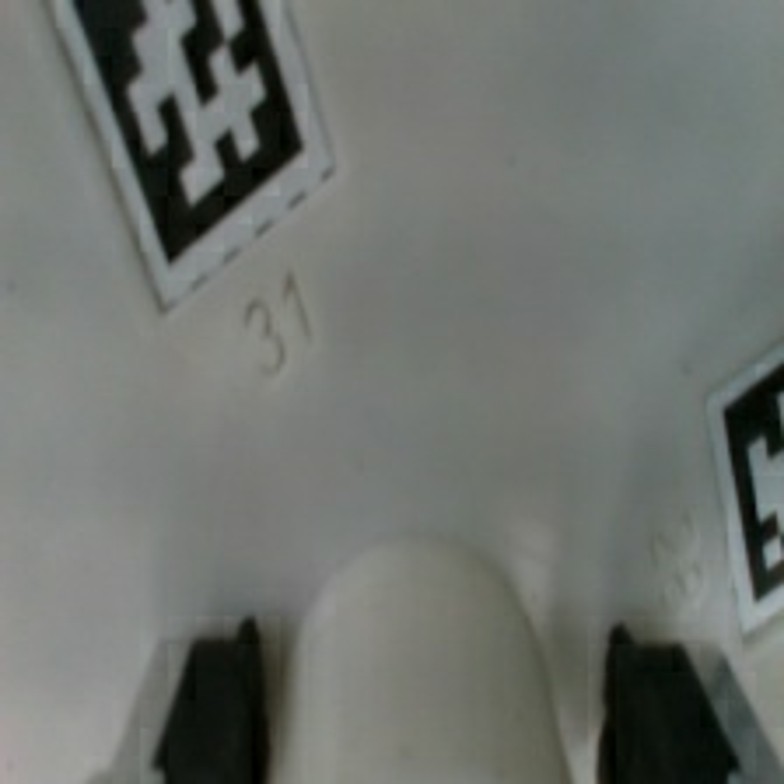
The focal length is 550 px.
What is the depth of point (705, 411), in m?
0.080
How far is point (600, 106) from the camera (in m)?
0.072
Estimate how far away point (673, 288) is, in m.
0.077
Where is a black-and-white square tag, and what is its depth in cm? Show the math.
Position in the image: (208, 117)
Edge pixels: (110, 154), (307, 80)
Span in the image = √((307 - 110)² + (154 - 80)²) = 210 px
True span ≈ 2.6 cm
Depth = focal length · true span / span in the image = 550 · 2.6 / 210 = 6.8 cm
